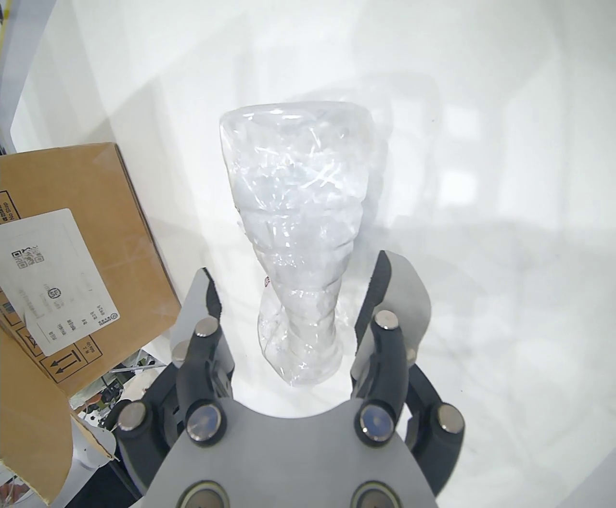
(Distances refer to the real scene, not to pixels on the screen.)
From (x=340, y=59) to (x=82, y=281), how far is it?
29.1 cm

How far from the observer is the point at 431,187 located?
10.6cm

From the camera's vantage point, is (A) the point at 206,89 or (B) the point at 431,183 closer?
(B) the point at 431,183

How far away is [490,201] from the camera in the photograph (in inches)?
3.79

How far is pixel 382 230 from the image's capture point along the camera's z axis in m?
0.128

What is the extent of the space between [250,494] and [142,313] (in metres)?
0.306

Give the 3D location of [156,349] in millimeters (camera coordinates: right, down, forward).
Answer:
(-307, 195, 485)

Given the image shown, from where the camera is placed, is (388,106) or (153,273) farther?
(153,273)

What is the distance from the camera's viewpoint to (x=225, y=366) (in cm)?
8.4

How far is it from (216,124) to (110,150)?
15.9 cm

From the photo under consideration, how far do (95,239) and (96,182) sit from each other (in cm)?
5.8

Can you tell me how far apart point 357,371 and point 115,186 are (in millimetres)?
294

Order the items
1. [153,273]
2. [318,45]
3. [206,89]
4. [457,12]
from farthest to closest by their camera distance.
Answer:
[153,273], [206,89], [318,45], [457,12]

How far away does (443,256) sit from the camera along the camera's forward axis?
0.383 feet

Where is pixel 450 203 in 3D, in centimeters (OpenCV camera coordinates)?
(6.7, -2.4, 10.5)

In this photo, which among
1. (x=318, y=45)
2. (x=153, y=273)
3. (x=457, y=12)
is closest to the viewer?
(x=457, y=12)

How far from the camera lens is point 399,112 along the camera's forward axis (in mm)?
99

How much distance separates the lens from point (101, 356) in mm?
251

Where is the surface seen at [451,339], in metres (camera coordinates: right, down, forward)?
(0.086, 0.049, 0.135)

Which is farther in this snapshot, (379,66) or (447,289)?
(447,289)

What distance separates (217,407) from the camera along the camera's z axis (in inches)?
2.41

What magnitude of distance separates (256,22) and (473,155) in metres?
0.124

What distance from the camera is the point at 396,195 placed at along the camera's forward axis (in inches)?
4.54
